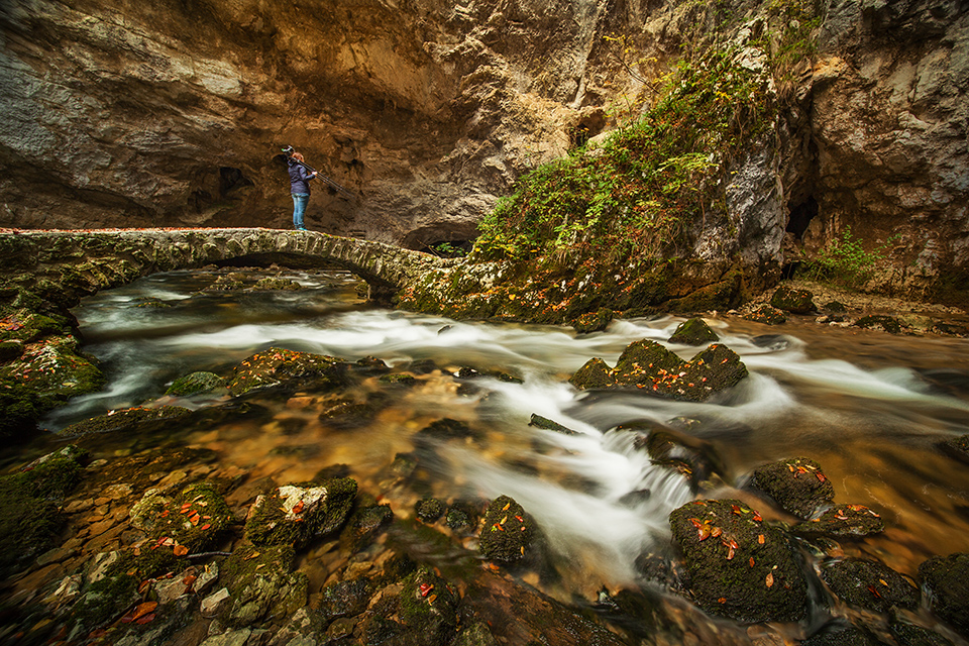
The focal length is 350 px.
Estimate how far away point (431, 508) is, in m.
2.072
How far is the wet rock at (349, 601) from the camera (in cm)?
153.9
